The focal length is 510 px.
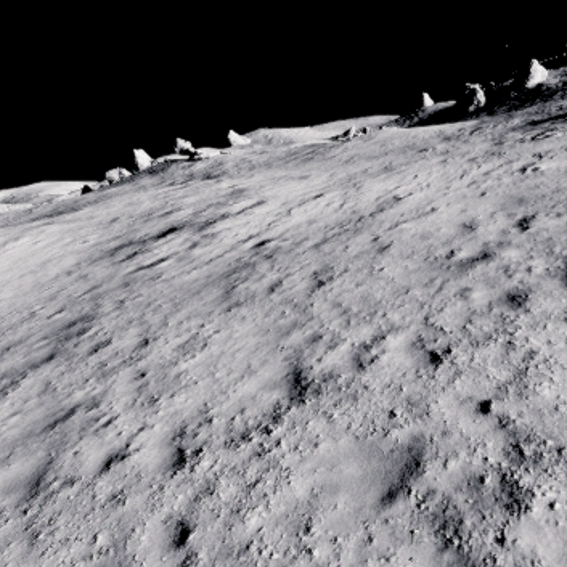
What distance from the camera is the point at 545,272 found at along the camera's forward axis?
9.95m

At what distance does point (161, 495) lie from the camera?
6.31m

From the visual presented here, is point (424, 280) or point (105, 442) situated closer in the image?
point (105, 442)

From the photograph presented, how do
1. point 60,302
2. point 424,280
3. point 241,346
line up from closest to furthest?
1. point 241,346
2. point 424,280
3. point 60,302

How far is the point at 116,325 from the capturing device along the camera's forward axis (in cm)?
1179

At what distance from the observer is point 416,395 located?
7.25 metres

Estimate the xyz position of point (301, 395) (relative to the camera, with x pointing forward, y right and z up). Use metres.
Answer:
(7.78, 0.25, -1.74)

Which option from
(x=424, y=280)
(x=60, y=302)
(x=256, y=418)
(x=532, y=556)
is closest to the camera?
(x=532, y=556)

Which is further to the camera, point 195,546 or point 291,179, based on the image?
point 291,179

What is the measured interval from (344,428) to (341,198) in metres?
13.1

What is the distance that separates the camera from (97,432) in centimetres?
788

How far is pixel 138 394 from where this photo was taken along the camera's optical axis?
28.7 feet

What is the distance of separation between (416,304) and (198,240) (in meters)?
9.44

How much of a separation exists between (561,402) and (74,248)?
16720mm

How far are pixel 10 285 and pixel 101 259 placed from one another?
2955mm

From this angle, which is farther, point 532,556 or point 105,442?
point 105,442

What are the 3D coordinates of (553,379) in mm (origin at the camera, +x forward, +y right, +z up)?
(7033, 3579, -1312)

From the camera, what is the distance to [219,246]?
1619 cm

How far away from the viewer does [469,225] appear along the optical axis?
43.3 ft

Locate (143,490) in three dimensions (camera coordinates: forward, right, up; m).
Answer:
(6.45, -1.84, -2.73)

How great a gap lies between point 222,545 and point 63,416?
4.42m

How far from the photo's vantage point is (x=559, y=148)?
19.0m

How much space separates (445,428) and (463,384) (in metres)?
0.97
